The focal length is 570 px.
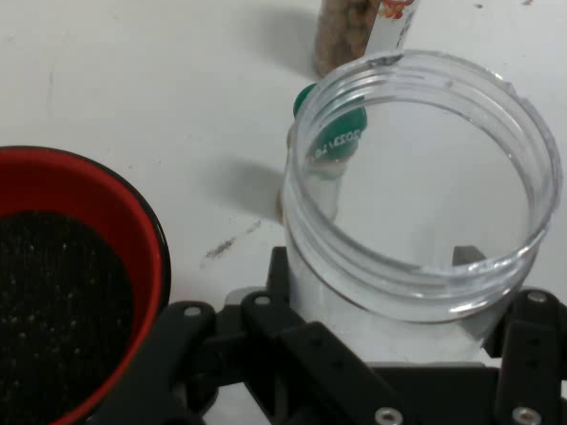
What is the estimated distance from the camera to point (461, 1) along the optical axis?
0.489 meters

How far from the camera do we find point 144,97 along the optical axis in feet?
1.334

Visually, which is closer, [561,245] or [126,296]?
[126,296]

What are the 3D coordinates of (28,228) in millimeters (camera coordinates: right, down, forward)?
(-142, 9, 322)

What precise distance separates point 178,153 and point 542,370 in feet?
1.014

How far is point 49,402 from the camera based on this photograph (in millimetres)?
274

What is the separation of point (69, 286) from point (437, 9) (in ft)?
1.190

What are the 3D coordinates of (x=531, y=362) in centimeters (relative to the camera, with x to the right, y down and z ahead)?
(4.8, 2.9, 11.3)

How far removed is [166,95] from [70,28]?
95mm

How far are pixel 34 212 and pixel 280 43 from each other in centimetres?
22.3

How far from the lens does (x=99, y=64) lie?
418mm

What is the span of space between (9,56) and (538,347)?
40.9cm

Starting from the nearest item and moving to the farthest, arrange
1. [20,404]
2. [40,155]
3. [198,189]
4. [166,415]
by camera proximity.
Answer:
[166,415] < [20,404] < [40,155] < [198,189]

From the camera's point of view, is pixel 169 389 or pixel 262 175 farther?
pixel 262 175

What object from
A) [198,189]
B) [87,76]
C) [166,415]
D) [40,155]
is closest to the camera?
[166,415]

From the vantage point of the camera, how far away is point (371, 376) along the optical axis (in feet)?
0.343

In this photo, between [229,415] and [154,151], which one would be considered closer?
[229,415]

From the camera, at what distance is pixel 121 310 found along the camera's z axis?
1.014 ft

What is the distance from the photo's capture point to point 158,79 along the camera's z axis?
1.364 feet

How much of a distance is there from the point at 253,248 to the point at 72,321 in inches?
4.42

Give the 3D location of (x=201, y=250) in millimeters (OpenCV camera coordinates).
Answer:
(-50, 23, 353)

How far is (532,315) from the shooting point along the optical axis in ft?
0.463

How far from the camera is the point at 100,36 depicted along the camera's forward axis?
0.431 meters
